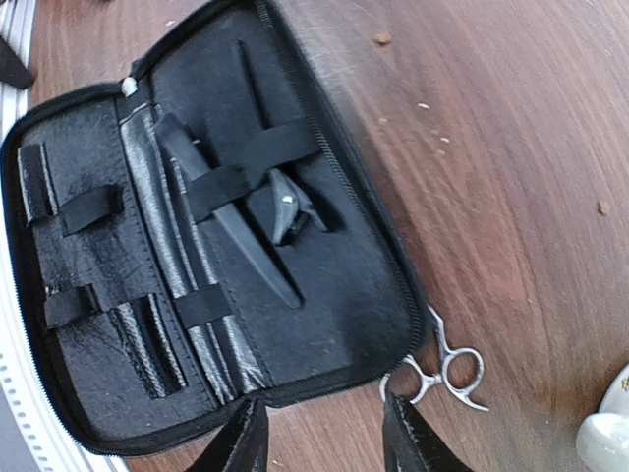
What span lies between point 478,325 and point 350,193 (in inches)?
3.81

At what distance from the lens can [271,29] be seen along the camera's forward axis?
0.150 meters

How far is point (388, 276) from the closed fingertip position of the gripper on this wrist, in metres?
0.066

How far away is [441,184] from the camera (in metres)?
0.163

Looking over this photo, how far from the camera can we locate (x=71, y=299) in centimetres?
14.2

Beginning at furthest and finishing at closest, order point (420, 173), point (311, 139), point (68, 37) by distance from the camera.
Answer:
point (68, 37), point (420, 173), point (311, 139)

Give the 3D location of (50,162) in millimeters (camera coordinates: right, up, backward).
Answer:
(-167, 44, -157)

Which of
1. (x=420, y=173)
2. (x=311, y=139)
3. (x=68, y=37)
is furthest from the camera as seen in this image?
(x=68, y=37)

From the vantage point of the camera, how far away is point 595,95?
155 mm

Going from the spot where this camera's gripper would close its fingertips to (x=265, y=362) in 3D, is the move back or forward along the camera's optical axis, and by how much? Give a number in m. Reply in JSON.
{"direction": "forward", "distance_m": 0.065}

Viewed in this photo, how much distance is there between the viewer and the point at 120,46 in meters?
0.191

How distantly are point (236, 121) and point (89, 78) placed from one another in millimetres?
149

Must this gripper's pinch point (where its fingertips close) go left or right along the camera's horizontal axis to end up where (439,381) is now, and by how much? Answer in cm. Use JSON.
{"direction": "right", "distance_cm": 6.0}

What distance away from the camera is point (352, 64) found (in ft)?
0.563

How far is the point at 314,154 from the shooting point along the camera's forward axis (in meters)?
0.145

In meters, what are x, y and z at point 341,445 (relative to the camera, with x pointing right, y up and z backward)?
(0.012, -0.118, -0.160)

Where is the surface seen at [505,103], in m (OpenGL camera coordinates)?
(0.107, 0.075, -0.162)

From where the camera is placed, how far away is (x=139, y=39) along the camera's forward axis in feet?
0.620

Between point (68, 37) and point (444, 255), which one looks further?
point (68, 37)

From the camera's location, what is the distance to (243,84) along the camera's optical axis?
15.9cm

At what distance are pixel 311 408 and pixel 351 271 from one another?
8.2 centimetres

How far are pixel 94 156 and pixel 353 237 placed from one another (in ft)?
0.522

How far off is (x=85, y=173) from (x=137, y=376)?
0.120m

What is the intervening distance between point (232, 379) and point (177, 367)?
30 millimetres

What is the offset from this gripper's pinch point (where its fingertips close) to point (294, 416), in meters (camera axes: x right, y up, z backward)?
(-0.015, -0.045, -0.071)

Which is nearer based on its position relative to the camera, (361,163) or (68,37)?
(361,163)
